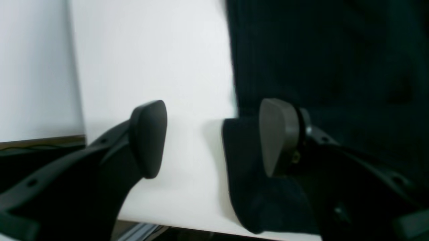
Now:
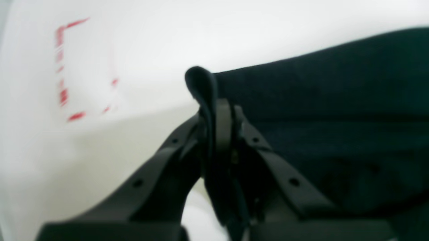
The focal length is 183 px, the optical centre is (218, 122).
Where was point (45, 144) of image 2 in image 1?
[124, 9]
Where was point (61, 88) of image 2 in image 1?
out of view
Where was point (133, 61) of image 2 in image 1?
out of view
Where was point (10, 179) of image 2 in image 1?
[101, 40]
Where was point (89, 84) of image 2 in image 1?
out of view
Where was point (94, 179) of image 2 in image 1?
[164, 35]
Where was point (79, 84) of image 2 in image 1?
out of view
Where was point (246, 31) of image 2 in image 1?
out of view
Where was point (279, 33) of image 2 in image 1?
out of view
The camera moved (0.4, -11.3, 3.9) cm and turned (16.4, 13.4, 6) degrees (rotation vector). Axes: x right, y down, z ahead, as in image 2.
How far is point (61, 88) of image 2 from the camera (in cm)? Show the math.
Match in image 1: out of view, so can't triangulate
Depth by eye ≈ 27.7 cm
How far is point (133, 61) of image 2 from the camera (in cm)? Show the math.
Match in image 1: out of view, so can't triangulate
Depth by eye ≈ 26.4 cm
